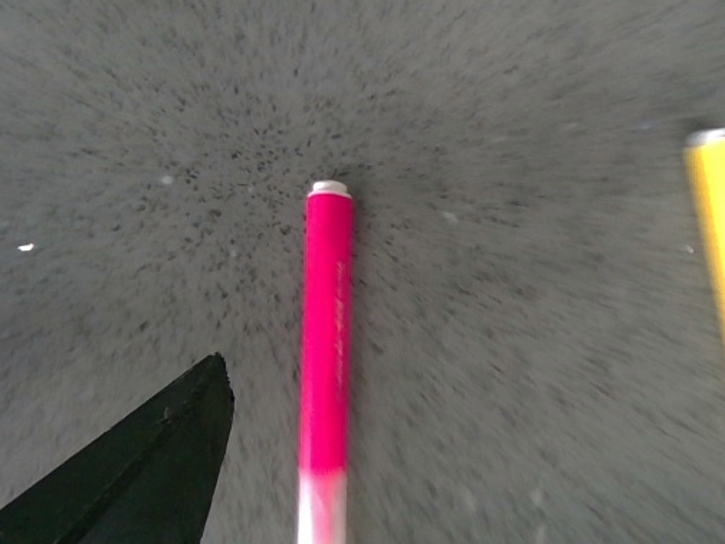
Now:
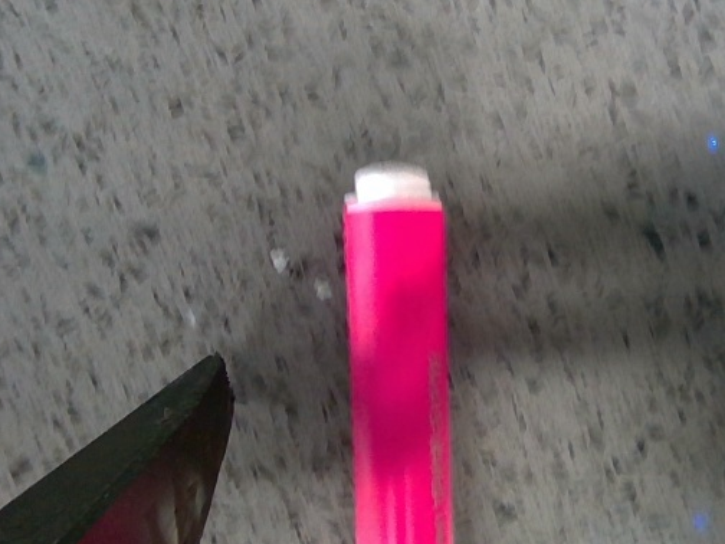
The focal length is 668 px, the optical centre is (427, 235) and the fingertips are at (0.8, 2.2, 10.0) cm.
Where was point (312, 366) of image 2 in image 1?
[289, 274]
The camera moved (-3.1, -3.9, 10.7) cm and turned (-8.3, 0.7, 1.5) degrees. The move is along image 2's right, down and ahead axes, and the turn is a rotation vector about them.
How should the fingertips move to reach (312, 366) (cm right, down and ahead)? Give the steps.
Match in image 1: (289, 274)
Lens distortion: small
Corrected for the turn = (289, 274) rotated by (8.3, -0.7, -1.5) degrees = (280, 181)
Parallax in y = 181 - 366 = -185 px
Pixels from centre = 181 - 235 = -54 px
Depth = (focal length × move down - pixels from centre × move ahead) / parallax = (668 × (-3.9) - (-54) × 10.7) / (-185) = (-2605.2 - (-577.8)) / (-185) = -2027.4 / (-185) = 11.0 cm
Right of the camera = (x - centre x) × depth / focal length = (312 - 427) × 11.0 / 668 = -1.9 cm
Down from the camera = (y - centre y) × depth / focal length = (366 - 235) × 11.0 / 668 = 2.2 cm
From the fingertips = (right, down, depth) - fingertips = (-1.9, 2.2, 11.0) - (0.8, 2.2, 10.0) = (-2.7, 0.0, 1.0) cm
Would the fingertips close on that exact spot? maybe
